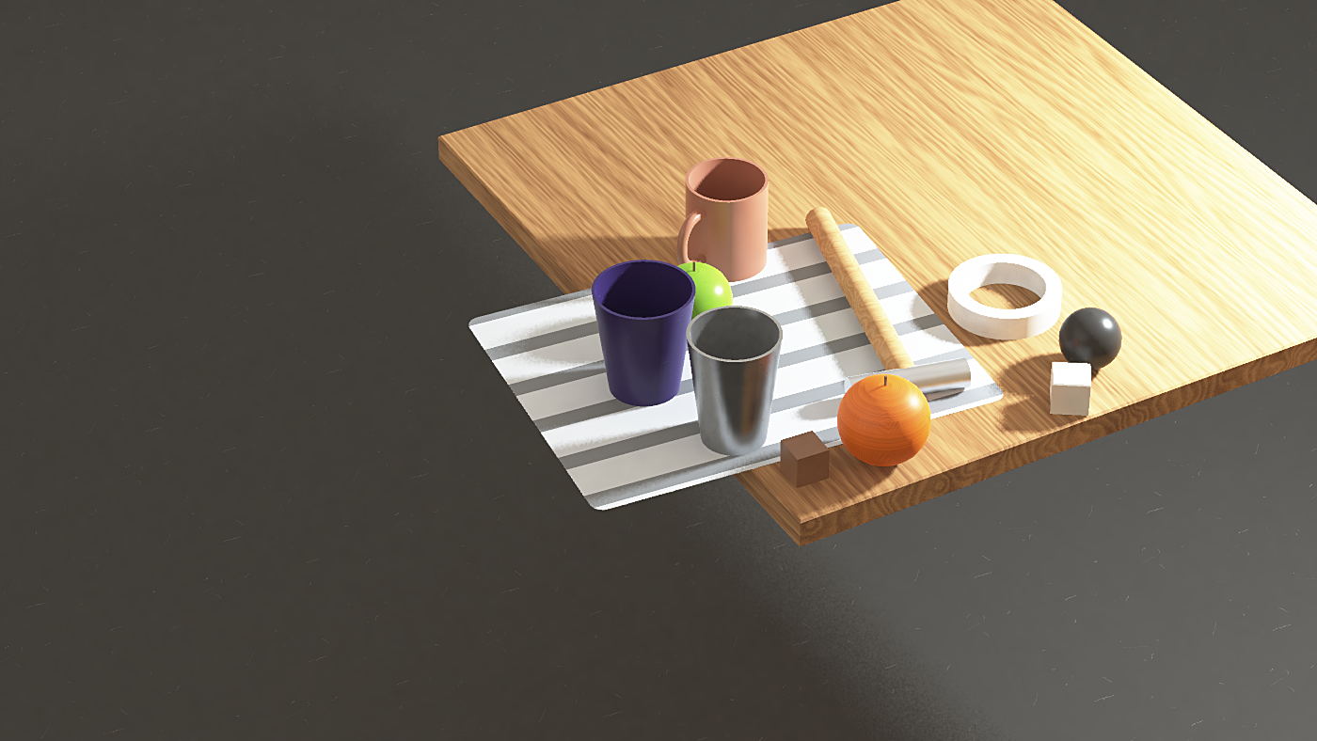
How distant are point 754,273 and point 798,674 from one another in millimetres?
746

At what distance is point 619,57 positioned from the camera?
486.1cm

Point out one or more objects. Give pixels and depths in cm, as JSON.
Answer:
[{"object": "hammer", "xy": [878, 318], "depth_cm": 308.9}, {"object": "cup", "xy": [643, 328], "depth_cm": 296.0}]

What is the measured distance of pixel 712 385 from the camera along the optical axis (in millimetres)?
2918

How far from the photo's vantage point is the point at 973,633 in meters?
3.848

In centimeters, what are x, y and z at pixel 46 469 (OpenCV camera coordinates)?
(-73.7, 12.0, 410.0)

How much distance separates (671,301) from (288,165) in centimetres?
169.9

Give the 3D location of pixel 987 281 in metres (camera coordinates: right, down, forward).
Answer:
(0.307, -0.083, 3.173)

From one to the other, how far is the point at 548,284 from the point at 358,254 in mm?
261

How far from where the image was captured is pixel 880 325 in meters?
3.080

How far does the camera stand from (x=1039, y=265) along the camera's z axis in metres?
3.158

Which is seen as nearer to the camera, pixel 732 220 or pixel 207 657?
pixel 732 220

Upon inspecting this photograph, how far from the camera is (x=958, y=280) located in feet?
10.300

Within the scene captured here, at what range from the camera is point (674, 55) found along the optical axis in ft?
15.959

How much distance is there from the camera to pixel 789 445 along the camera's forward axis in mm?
2930

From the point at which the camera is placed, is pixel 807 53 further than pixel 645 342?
Yes

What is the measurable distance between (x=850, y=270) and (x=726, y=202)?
0.133 metres
